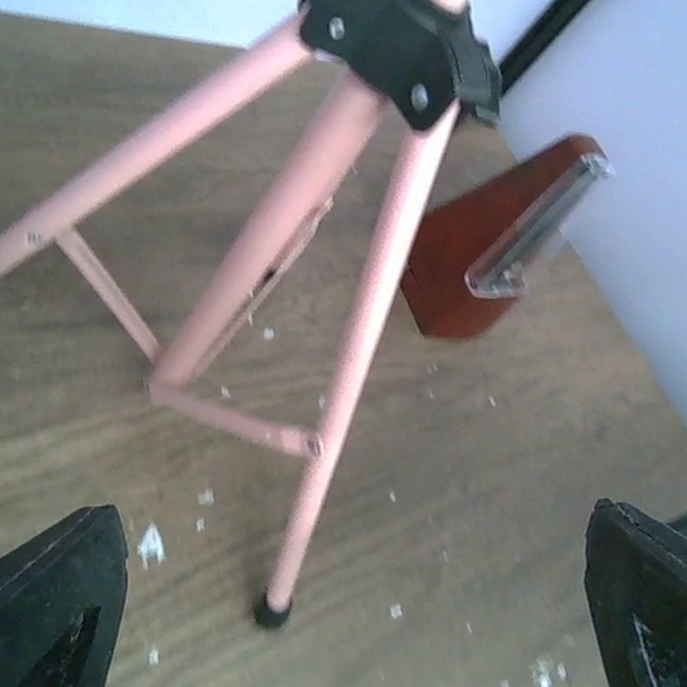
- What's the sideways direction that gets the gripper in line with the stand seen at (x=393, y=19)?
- right
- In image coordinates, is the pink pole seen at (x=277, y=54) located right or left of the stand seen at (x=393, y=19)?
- left
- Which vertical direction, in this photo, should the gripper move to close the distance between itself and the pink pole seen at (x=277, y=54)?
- up
